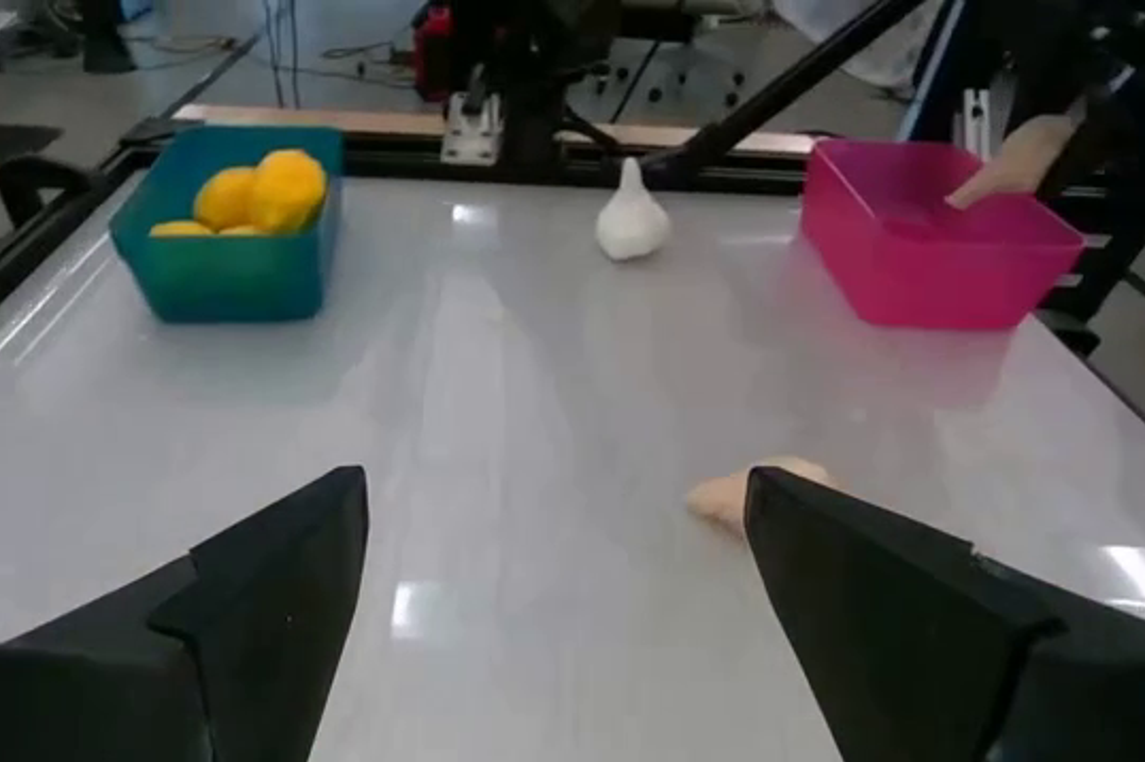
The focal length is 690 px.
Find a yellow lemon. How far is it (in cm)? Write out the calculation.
Pixel: (290, 173)
Edge pixels: (252, 191), (324, 191)
Apparent size = 324 - 252 = 72 px
Physical size: about 4.5 cm
Depth = focal length * physical size / apparent size = 690 * 4.5 / 72 = 43.1 cm
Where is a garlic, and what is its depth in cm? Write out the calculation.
Pixel: (631, 224)
Edge pixels: (596, 230), (652, 198)
Apparent size = sqrt((652 - 596)^2 + (230 - 198)^2) = 64 px
Physical size: about 4.7 cm
Depth = focal length * physical size / apparent size = 690 * 4.7 / 64 = 50.7 cm
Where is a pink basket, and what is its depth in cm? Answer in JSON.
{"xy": [939, 267], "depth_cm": 44.4}
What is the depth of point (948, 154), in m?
0.56
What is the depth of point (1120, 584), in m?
0.32
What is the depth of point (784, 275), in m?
0.53
